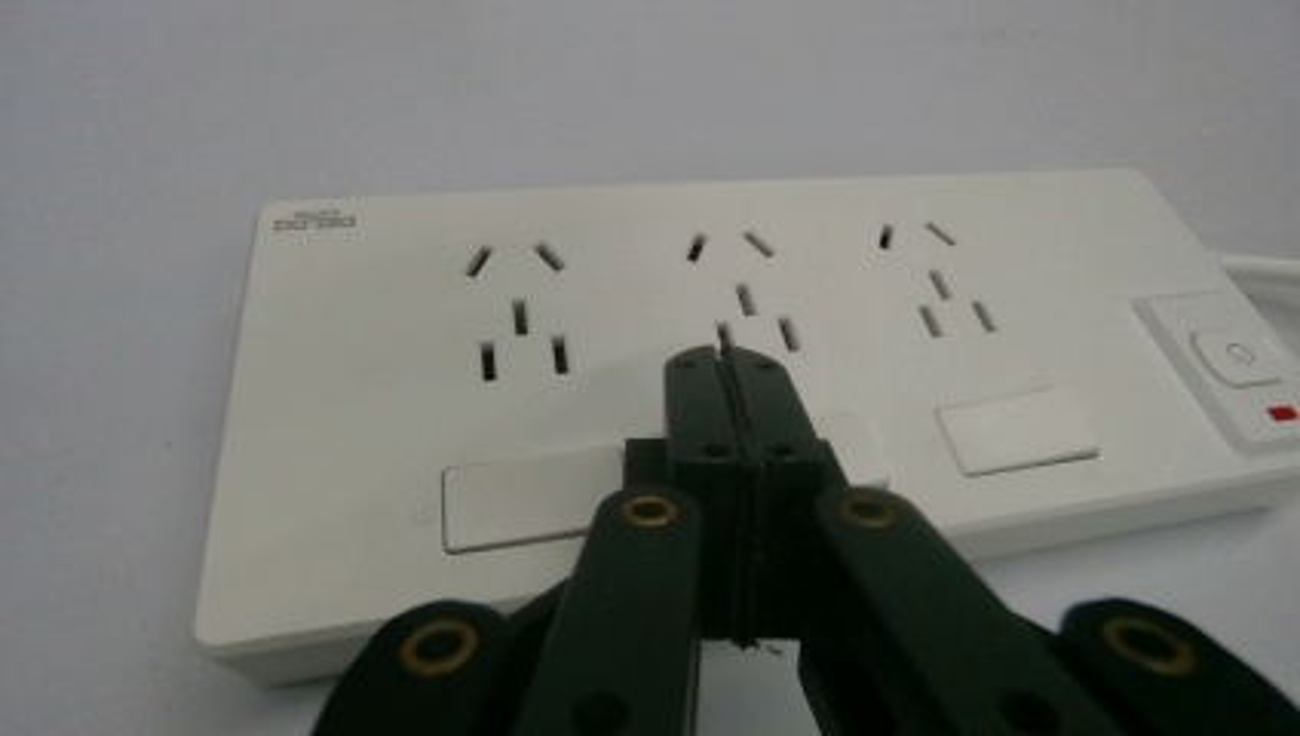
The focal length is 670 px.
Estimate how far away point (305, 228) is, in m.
0.128
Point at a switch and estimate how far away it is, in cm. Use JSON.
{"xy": [1025, 430], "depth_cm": 12.2}
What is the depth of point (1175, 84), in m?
0.245
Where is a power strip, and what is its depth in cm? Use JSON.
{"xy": [1025, 348], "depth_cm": 13.4}
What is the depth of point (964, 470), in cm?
11.6
